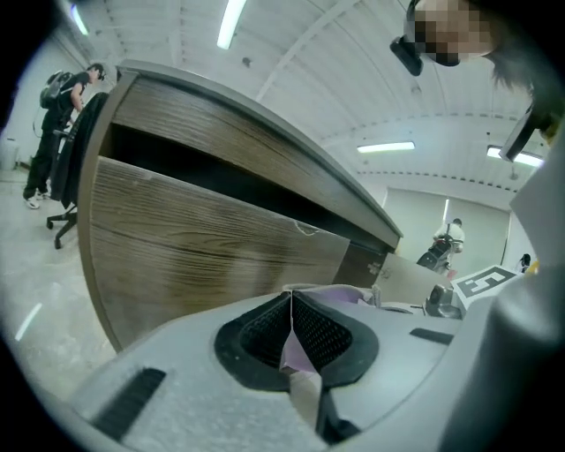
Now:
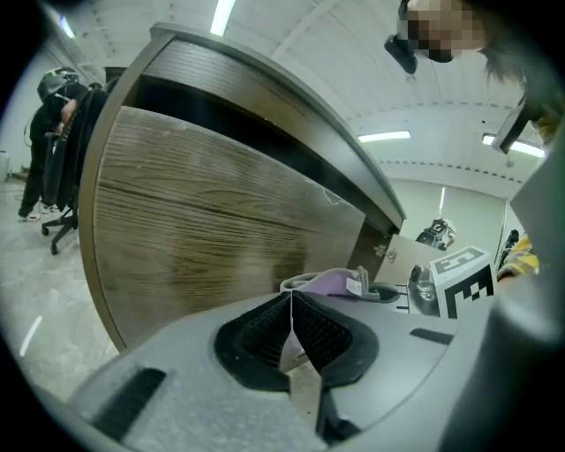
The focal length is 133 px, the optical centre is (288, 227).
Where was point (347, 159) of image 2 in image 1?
[329, 191]
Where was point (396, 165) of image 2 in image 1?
[400, 176]
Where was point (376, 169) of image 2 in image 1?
[364, 194]
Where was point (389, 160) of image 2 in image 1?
[393, 170]
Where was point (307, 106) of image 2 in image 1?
[279, 137]
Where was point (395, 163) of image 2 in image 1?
[399, 174]
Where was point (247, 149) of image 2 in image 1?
[210, 193]
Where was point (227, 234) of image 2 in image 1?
[196, 268]
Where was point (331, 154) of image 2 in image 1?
[307, 186]
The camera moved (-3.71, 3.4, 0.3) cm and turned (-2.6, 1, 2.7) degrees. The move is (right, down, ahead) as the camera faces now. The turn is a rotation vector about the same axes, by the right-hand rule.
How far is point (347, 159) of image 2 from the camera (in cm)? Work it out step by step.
Match in image 1: (329, 191)
Lens distortion: too large to triangulate
Estimated depth ≈ 17.1 cm
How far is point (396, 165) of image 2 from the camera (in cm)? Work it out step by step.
Match in image 1: (400, 176)
Lens distortion: too large to triangulate
Estimated depth ≈ 310.4 cm
